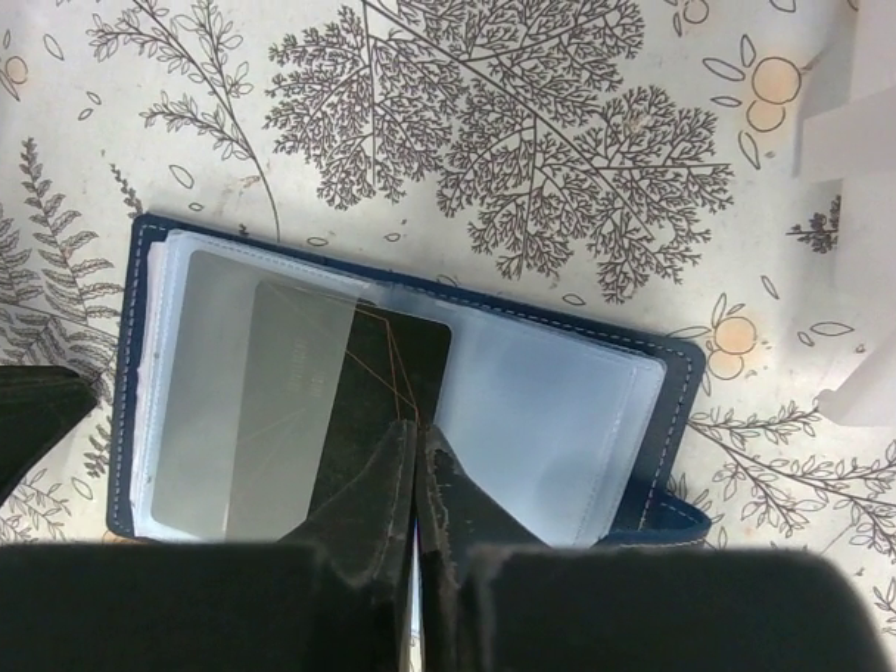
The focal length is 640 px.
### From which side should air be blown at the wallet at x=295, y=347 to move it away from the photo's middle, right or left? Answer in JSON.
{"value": "right"}

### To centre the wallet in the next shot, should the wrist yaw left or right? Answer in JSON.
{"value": "left"}

